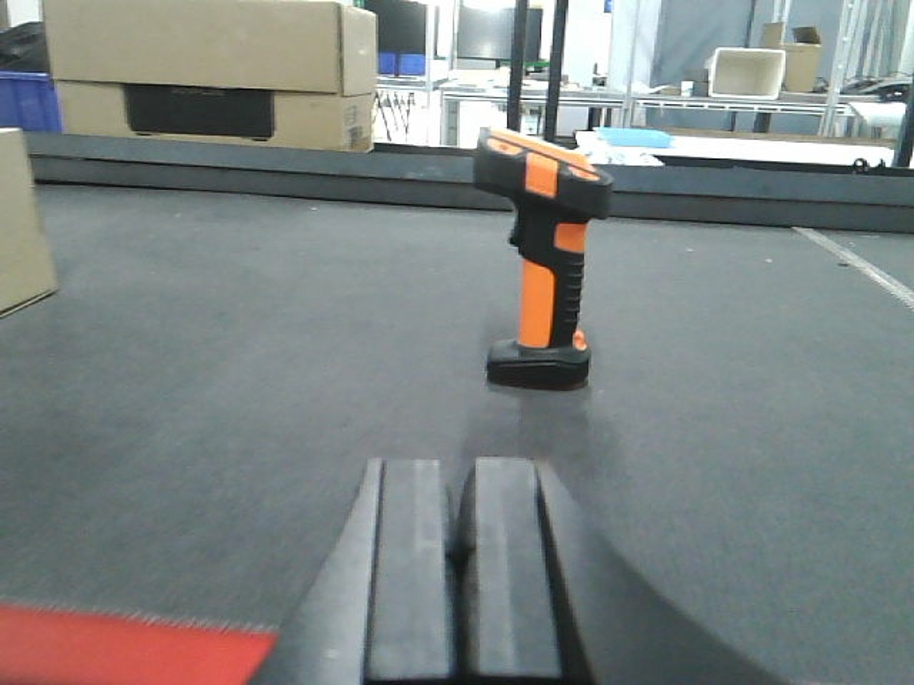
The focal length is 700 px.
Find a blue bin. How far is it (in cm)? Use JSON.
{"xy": [30, 107], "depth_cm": 182.7}
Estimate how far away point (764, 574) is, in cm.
34.9
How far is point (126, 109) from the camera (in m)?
1.17
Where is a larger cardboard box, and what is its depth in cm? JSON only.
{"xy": [303, 46], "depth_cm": 110.1}
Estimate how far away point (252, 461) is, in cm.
42.8
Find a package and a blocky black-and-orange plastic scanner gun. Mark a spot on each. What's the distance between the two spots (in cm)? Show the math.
Package: at (264, 117), depth ~ 115.4 cm
Blocky black-and-orange plastic scanner gun: at (557, 191), depth ~ 46.6 cm
Gap in the image plane ~ 45.5 cm
Depth gap = 115.4 - 46.6 = 68.8 cm
Total distance = sqrt(gap in the image plane**2 + depth gap**2) = sqrt(45.5**2 + 68.8**2) = 82.5 cm
